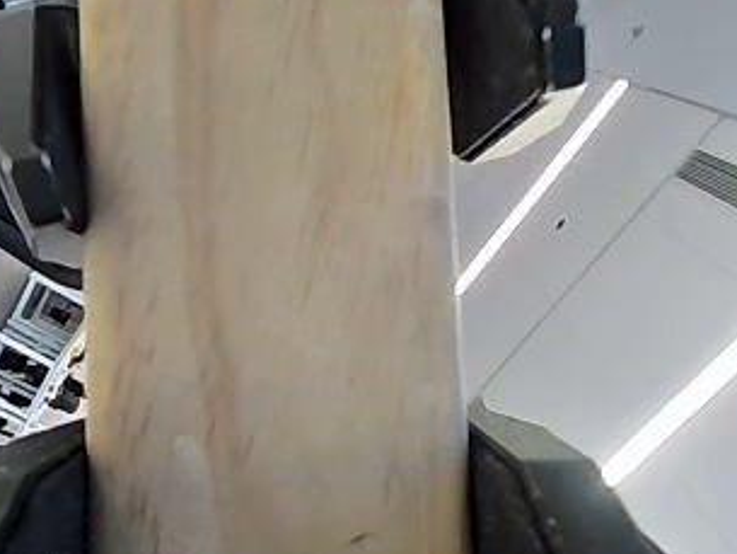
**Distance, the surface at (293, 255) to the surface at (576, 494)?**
~4.0 centimetres

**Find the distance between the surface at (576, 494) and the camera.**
~7.1 centimetres

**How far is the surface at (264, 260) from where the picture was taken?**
~8.7 centimetres

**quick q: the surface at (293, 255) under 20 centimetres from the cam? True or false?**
true

